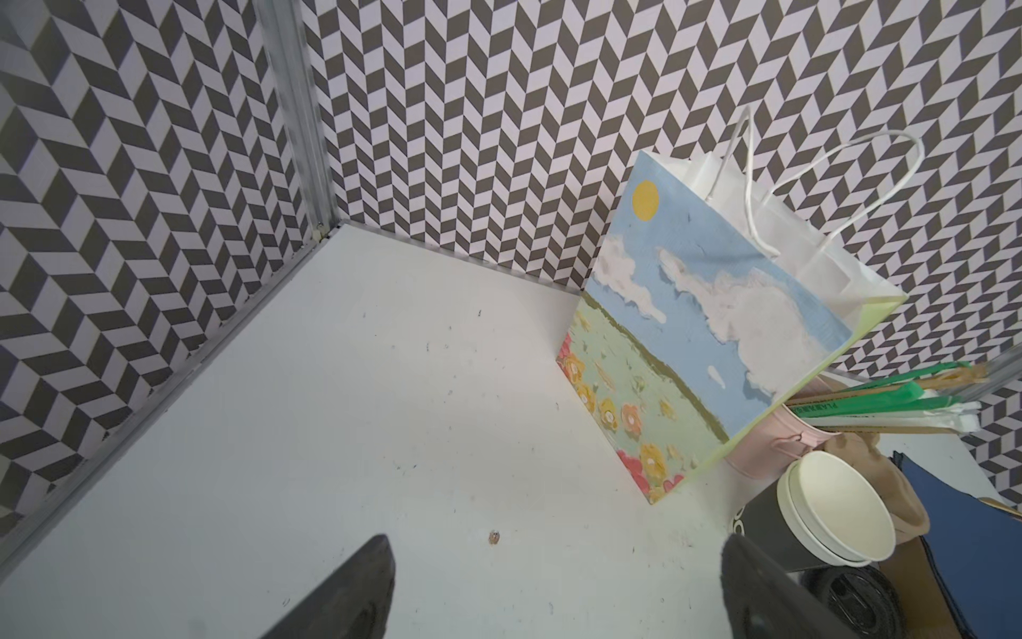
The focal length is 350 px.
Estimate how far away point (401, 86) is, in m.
0.454
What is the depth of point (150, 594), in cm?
26.0
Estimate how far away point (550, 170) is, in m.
0.505
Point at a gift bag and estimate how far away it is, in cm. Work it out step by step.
Pixel: (725, 302)
Opposite edges: (616, 210), (781, 403)
Apparent size = sqrt((781 - 616)^2 + (403 - 210)^2) = 254 px
True size ≈ 20.4 cm
Depth = focal length * true size / apparent size = 350 * 20.4 / 254 = 28.1 cm
